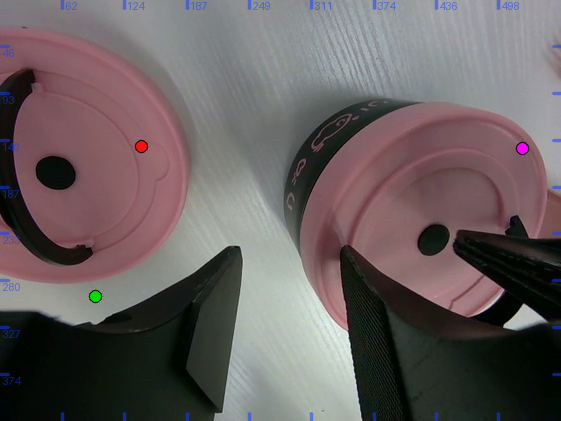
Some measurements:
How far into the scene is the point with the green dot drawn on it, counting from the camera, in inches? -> 8.2in
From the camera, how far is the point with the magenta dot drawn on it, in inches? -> 5.9in
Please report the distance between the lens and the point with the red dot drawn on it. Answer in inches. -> 6.5in
